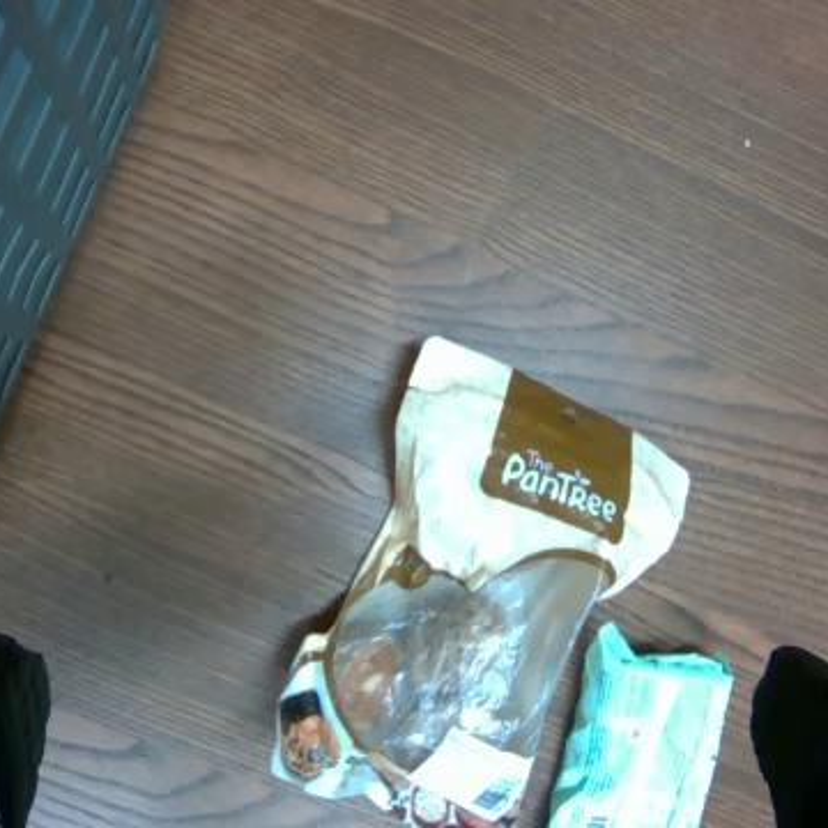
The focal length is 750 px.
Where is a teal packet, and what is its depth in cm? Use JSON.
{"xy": [633, 780], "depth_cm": 35.9}
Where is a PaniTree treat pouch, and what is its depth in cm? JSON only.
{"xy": [541, 495], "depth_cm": 33.0}
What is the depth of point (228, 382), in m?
0.363
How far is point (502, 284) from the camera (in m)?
0.384
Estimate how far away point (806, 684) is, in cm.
8.5
